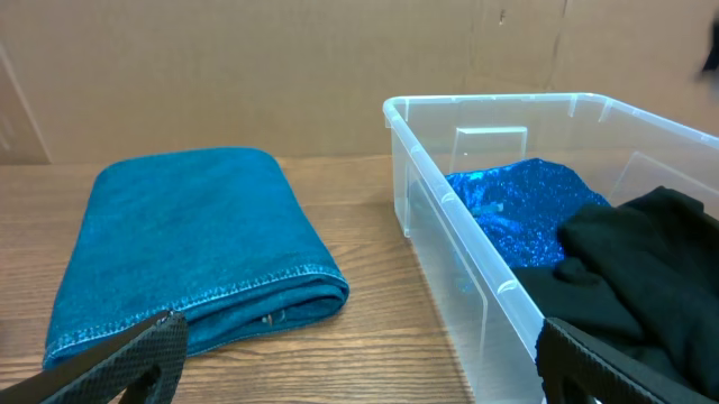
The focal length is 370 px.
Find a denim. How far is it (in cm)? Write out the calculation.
Pixel: (200, 246)
Edge pixels: (69, 264), (321, 240)
Size in the image = √((321 - 69)² + (264 - 240)²) = 253 px
Actual size ≈ 21.0 cm
Depth = focal length · actual size / size in the image = 370 · 21.0 / 253 = 30.7 cm
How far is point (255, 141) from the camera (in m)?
0.59
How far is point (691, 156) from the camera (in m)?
0.33
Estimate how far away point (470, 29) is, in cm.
54.8
